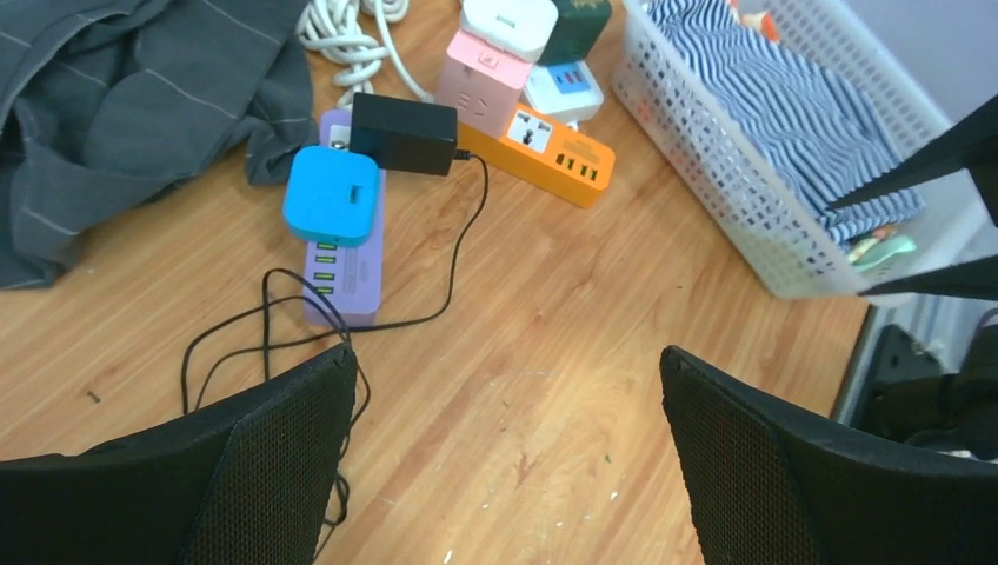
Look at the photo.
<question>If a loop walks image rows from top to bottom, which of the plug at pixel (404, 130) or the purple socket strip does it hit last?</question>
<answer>the purple socket strip</answer>
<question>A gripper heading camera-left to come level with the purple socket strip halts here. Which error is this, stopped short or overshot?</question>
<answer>stopped short</answer>
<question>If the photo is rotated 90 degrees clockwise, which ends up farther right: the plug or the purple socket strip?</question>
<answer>the plug</answer>
